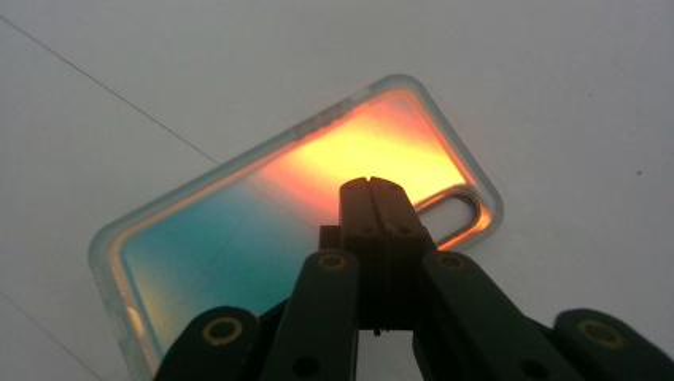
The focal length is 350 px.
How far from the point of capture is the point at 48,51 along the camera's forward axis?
6.55 inches

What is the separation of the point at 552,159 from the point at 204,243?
0.146m

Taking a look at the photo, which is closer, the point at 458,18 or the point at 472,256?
the point at 472,256

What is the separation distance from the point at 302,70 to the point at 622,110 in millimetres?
137

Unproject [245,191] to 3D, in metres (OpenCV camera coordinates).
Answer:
(-0.038, 0.001, 0.145)

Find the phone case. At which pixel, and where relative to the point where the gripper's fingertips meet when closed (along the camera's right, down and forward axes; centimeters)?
(239, 238), offset (-4.8, 1.3, 2.9)

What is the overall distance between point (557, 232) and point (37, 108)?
233mm

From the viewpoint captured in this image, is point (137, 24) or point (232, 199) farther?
point (137, 24)

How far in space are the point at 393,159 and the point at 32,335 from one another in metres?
0.162

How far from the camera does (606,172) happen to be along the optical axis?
0.452ft

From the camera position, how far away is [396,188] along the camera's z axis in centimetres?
10.4

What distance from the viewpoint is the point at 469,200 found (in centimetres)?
13.8

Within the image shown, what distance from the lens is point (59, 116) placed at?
0.158 metres

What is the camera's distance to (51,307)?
0.139 meters

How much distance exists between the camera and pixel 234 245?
0.140m

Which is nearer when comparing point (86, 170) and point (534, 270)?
point (534, 270)

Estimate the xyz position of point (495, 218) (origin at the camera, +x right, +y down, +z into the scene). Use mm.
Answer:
(63, 11, 136)

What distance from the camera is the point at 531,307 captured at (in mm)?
128
